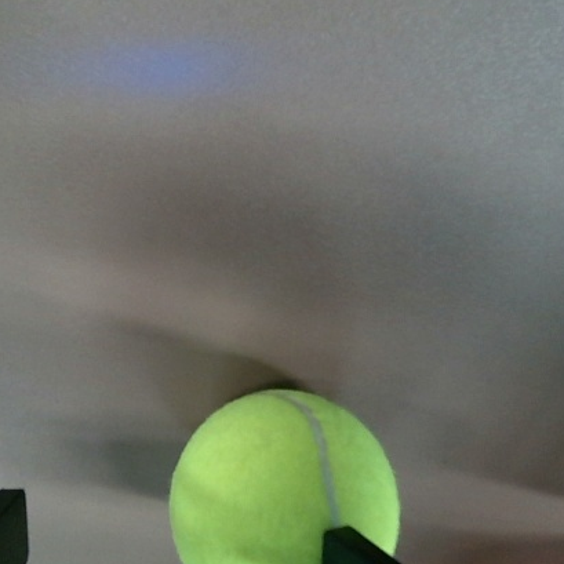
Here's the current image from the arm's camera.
- how much left or right till im lined up with the tennis ball at (x=282, y=506)
Measure in meters.
= right by 0.026
